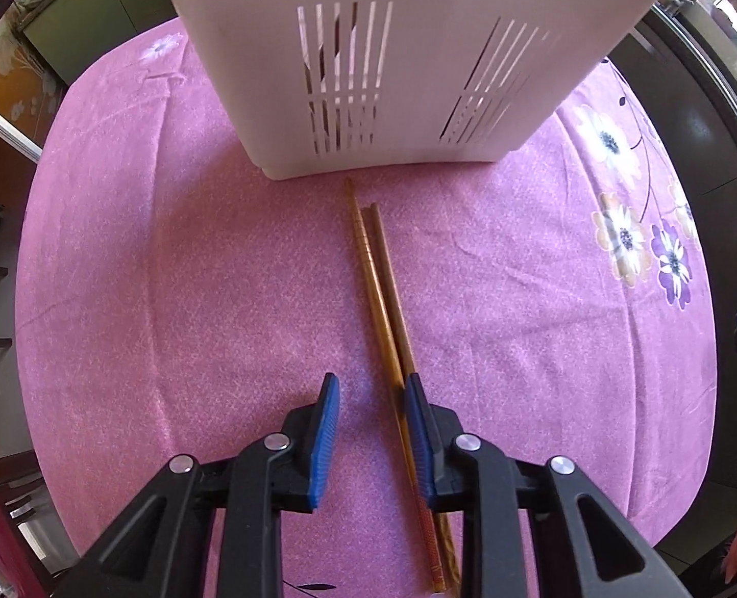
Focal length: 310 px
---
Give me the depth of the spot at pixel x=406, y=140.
12.3 cm

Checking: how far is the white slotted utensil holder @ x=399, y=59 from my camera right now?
7.4 cm

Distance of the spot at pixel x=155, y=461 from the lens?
11.8 cm

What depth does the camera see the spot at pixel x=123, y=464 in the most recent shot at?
11.6 cm

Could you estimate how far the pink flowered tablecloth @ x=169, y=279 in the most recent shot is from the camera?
13.3 cm

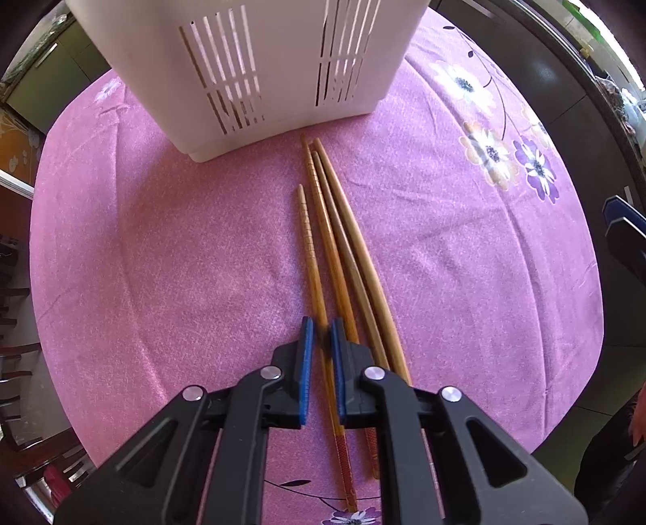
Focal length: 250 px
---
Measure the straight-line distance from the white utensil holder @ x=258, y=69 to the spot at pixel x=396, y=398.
13.6 cm

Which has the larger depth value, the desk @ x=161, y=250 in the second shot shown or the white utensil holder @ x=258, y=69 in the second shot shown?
the desk

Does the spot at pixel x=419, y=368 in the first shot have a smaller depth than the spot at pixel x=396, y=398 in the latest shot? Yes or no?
no

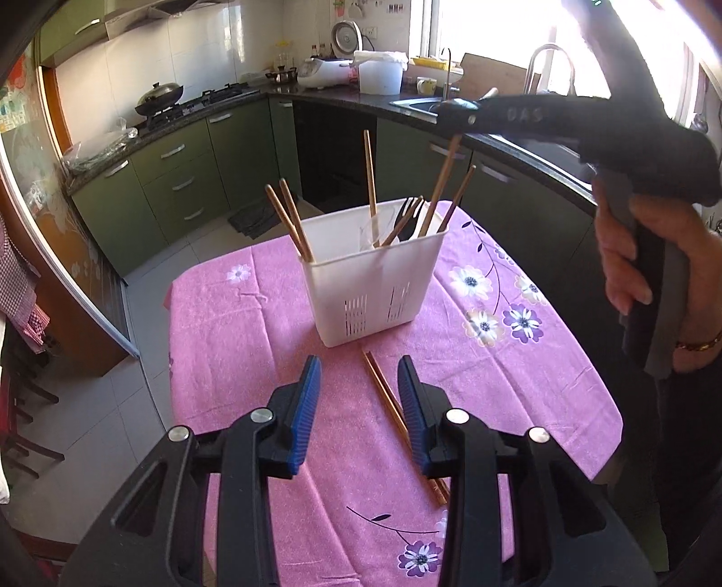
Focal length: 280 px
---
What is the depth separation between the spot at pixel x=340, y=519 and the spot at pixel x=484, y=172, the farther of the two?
48.4 cm

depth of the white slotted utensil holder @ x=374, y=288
27.8 cm

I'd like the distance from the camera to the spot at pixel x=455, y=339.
35.7 cm

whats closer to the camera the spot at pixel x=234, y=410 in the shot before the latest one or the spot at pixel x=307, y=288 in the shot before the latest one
the spot at pixel x=234, y=410 in the shot before the latest one

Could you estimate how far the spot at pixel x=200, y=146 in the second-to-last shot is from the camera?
11.7 cm

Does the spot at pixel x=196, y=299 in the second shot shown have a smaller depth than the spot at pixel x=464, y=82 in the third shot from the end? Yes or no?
no

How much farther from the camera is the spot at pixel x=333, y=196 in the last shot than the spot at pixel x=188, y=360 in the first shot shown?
129.5 cm

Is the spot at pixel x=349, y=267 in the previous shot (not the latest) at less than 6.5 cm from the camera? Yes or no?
no

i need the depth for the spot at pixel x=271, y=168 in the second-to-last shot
13.9 cm

